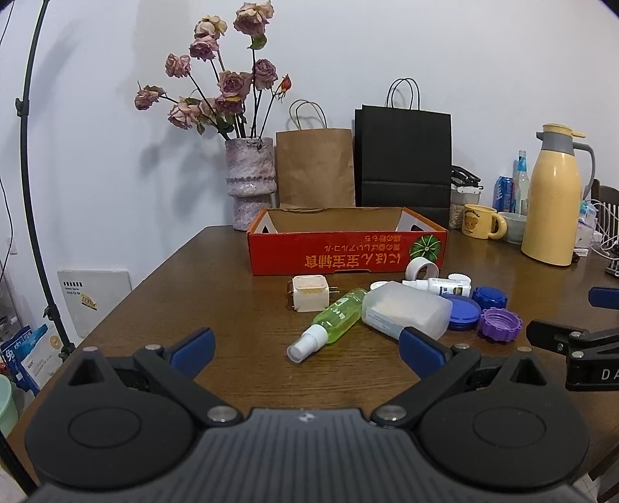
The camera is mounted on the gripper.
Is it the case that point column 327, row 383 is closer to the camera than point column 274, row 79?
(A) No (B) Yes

B

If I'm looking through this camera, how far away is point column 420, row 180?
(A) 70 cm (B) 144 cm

A

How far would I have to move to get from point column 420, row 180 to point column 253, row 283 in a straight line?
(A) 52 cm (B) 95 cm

A

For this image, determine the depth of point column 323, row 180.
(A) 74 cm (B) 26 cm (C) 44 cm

A

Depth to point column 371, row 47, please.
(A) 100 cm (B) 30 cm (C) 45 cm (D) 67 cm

D

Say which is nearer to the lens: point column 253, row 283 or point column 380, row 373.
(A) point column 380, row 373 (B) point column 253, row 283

A

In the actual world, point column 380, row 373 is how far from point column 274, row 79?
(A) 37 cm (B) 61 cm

B

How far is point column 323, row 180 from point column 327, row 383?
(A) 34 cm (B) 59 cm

B

